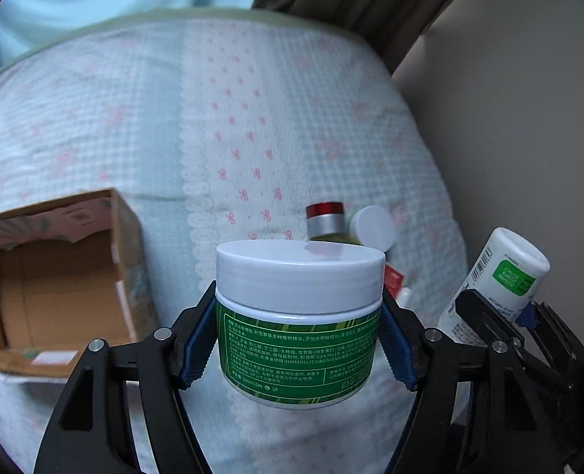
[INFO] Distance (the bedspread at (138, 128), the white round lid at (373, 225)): 403 millimeters
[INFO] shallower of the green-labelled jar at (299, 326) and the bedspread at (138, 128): the green-labelled jar
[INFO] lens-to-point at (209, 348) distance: 95 millimeters
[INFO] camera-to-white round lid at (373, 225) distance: 360 millimeters
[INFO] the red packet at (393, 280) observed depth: 346 millimeters
